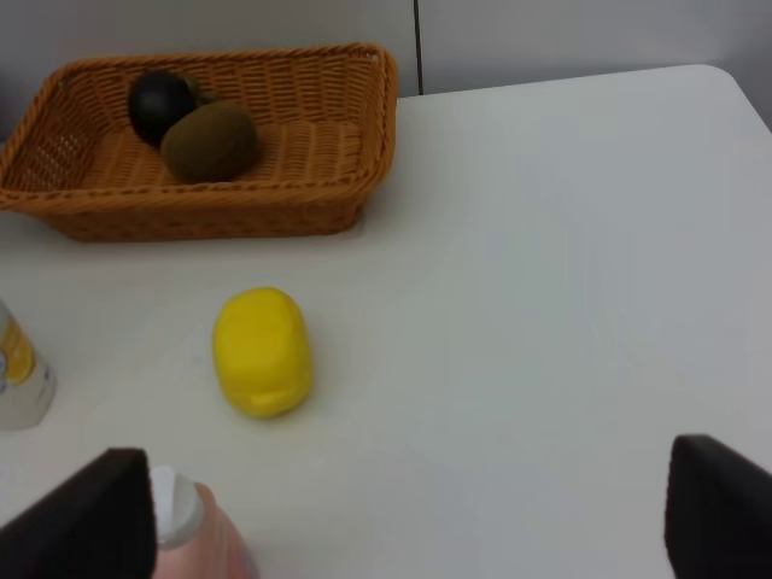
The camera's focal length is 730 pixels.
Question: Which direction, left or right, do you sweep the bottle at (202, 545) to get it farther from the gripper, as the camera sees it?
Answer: Left.

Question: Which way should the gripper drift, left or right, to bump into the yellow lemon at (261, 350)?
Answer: Left.

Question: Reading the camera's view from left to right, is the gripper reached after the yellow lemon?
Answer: Yes.

